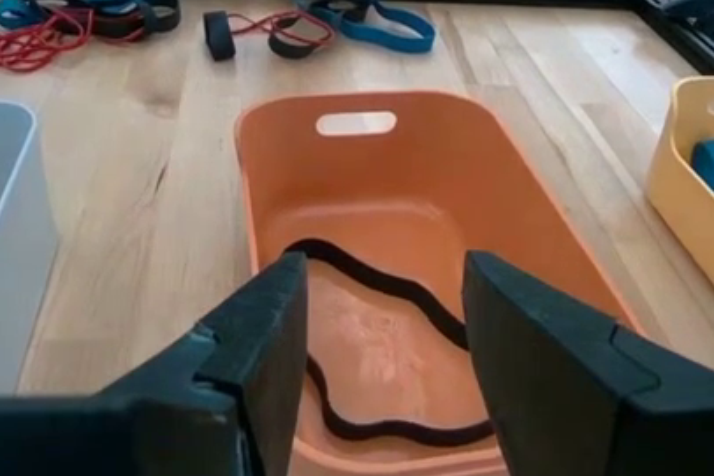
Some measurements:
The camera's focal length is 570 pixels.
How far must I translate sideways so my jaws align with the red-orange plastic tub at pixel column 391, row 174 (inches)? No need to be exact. Should be 1in right.
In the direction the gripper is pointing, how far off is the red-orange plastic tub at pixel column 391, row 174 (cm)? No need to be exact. I'd say 24cm.
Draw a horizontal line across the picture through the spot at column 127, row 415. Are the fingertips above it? Yes.
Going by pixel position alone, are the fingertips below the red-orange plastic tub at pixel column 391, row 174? Yes.
